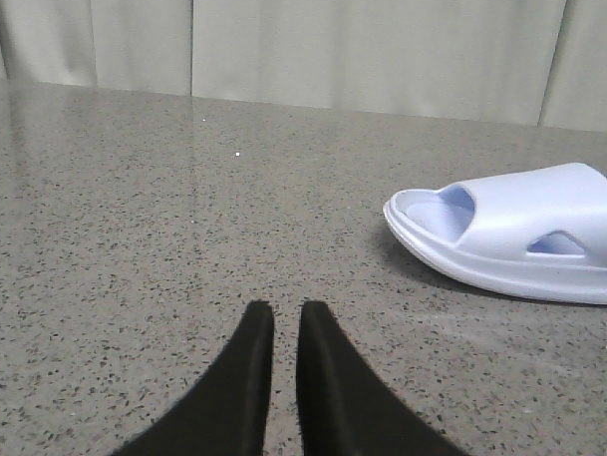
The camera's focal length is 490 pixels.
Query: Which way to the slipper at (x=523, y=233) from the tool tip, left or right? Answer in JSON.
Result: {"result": "right"}
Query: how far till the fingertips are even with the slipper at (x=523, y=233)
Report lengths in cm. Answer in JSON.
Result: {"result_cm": 14.2}
